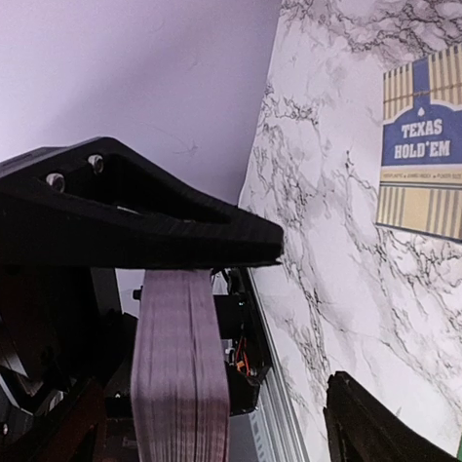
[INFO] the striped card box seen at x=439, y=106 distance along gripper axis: 7.5cm.
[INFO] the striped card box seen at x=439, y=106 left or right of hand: Right.
